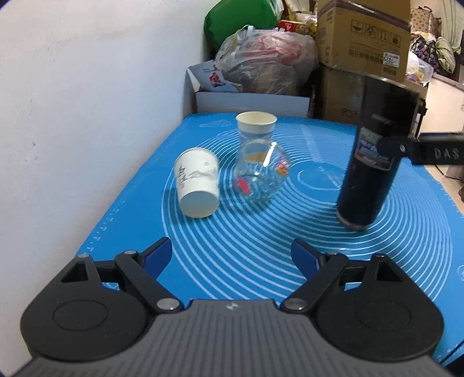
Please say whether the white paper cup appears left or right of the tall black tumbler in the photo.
left
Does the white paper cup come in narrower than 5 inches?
yep
